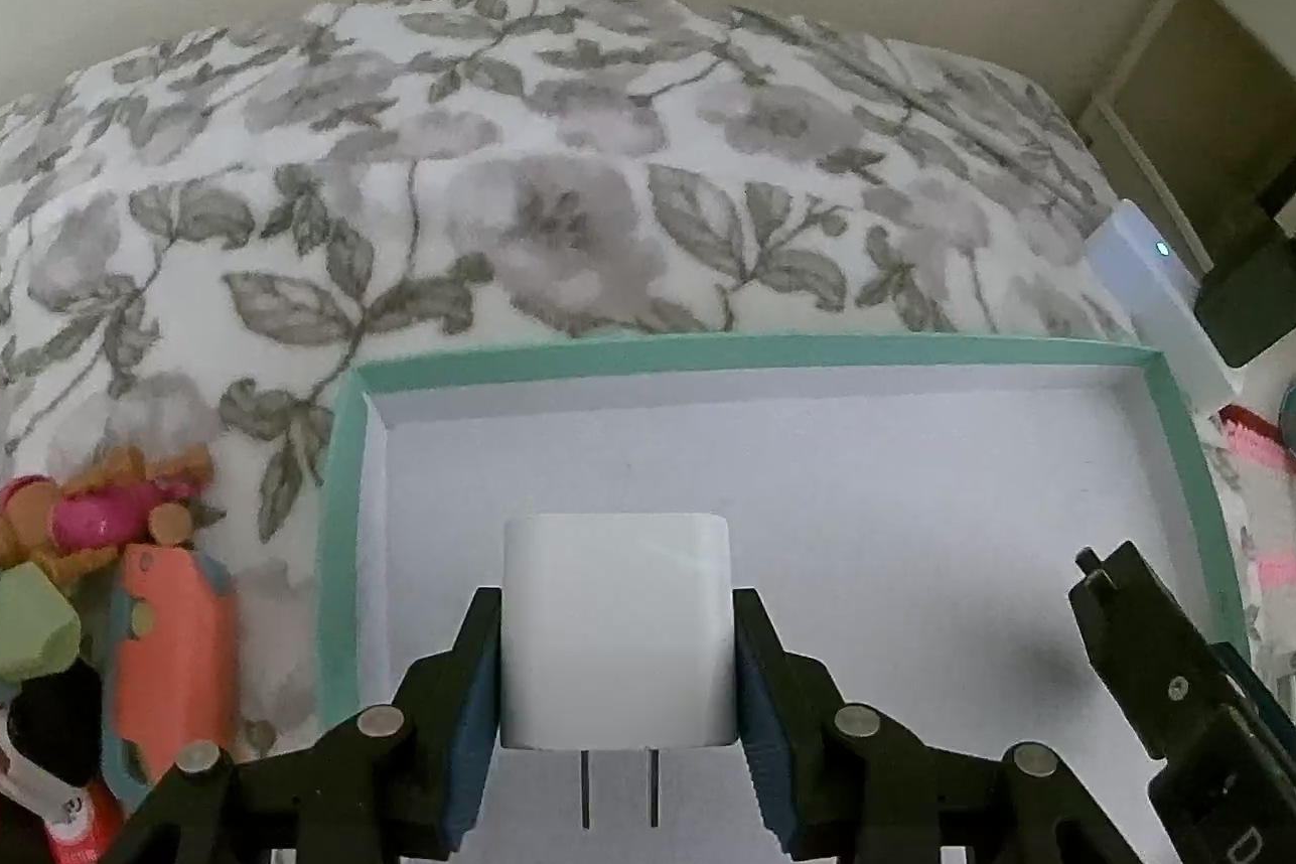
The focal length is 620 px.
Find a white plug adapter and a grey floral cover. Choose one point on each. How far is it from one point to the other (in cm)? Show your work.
White plug adapter: at (615, 626), depth ~ 9.7 cm
Grey floral cover: at (512, 187), depth ~ 19.5 cm
Gap across the image ~ 12.1 cm
Depth gap = 19.5 - 9.7 = 9.8 cm
Distance = sqrt(gap across the image**2 + depth gap**2) = sqrt(12.1**2 + 9.8**2) = 15.6 cm
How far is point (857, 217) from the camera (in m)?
0.21
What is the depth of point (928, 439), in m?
0.18
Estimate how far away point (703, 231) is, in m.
0.20
